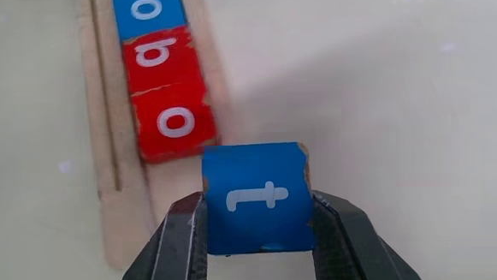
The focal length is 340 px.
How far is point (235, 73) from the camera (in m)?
0.151
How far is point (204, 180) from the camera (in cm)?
9.7
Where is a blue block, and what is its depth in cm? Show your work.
Pixel: (255, 183)
Edge pixels: (255, 145), (260, 251)
Size in the image = √((260 - 255)² + (251 - 145)²) = 106 px
True size ≈ 3.1 cm
Distance = focal length × true size / size in the image = 340 × 3.1 / 106 = 9.9 cm
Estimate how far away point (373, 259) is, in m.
0.065
